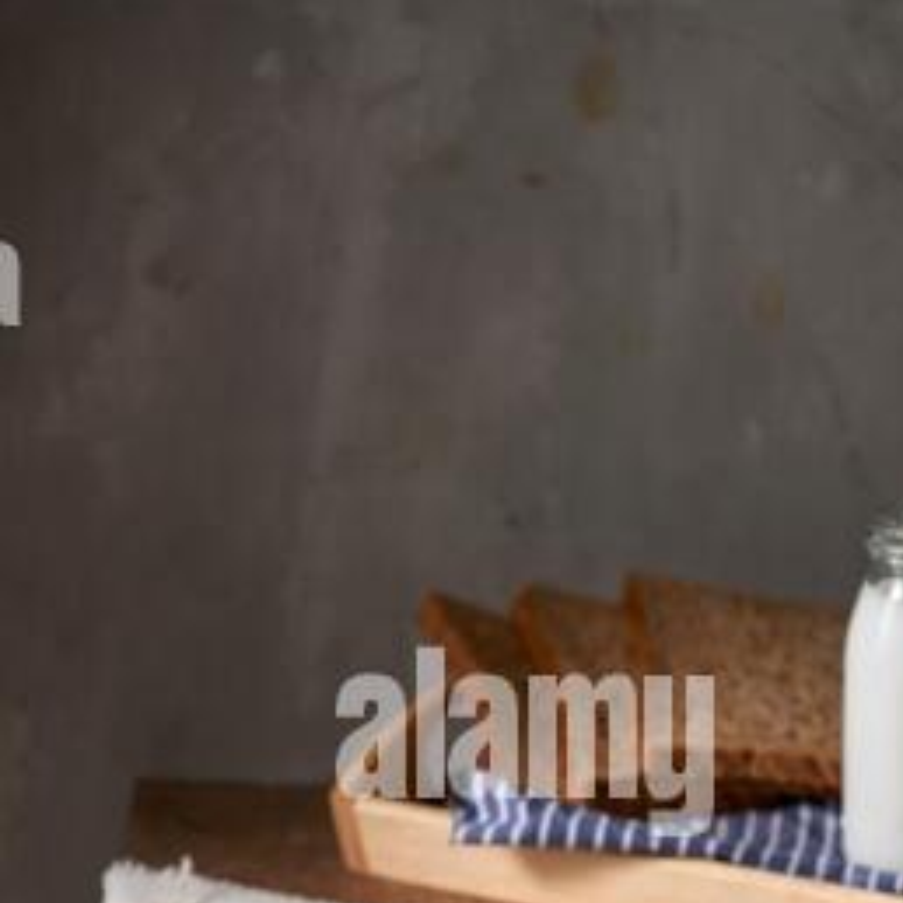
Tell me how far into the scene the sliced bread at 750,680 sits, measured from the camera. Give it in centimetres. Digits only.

159.7

